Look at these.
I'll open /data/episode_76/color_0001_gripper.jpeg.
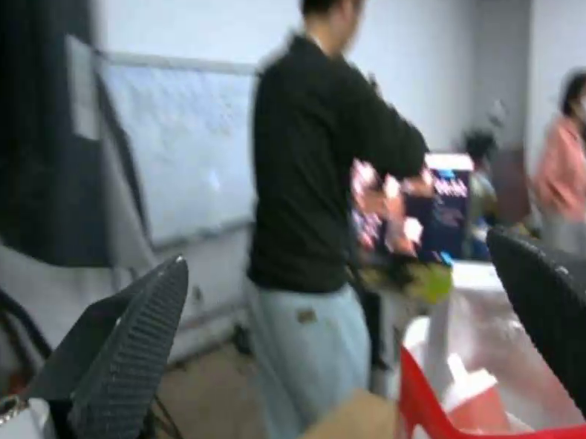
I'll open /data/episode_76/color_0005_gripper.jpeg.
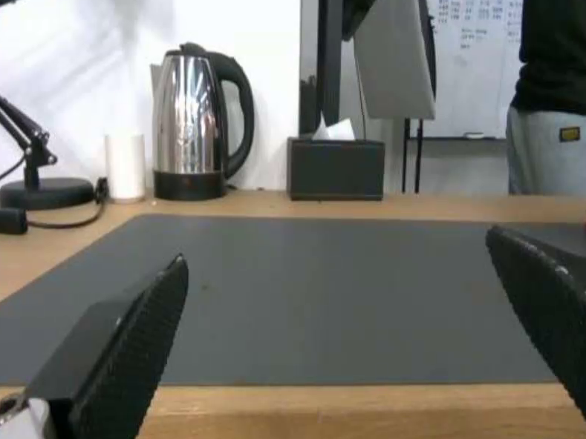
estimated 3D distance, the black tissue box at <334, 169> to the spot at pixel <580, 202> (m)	0.6
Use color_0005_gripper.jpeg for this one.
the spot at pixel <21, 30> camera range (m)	0.8
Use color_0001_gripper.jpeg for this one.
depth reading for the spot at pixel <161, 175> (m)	2.4
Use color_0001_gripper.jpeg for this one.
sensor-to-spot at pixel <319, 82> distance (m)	1.0
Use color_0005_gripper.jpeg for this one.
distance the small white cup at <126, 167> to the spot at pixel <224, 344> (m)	0.5
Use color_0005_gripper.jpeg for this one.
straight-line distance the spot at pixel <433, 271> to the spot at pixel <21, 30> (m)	0.9
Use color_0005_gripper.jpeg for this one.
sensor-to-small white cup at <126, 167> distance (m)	0.7
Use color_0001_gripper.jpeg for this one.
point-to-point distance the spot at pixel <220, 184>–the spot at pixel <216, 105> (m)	0.4
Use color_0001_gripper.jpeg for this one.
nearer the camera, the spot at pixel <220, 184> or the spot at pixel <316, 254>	spot at pixel <316, 254>
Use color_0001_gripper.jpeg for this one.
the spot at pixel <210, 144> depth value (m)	2.6
